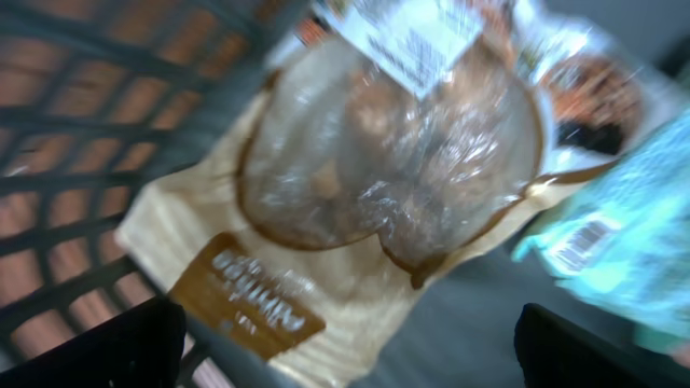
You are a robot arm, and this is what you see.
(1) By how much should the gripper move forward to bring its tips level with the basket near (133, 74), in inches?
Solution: Approx. 2.8 in.
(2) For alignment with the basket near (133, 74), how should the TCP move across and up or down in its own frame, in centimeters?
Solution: You'd move 8.2 cm to the left and 5.5 cm up.
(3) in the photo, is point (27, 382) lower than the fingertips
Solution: Yes.
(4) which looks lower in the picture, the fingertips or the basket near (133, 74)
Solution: The fingertips are lower in the picture.
